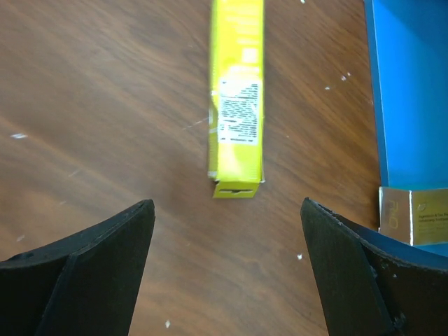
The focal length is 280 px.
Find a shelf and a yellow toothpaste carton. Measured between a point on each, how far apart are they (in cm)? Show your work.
Shelf: pixel (407, 84), depth ≈ 26.2 cm
Yellow toothpaste carton: pixel (238, 105), depth ≈ 22.5 cm
Difference across the image ≈ 16.6 cm
Depth difference = 26.2 − 22.5 = 3.7 cm
Straight-line distance = √(difference across the image² + depth difference²) = √(16.6² + 3.7²) = 17.0 cm
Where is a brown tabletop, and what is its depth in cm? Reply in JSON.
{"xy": [105, 105], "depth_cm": 24.1}
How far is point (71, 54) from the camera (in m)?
0.235
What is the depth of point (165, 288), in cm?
25.5
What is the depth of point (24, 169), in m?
0.235
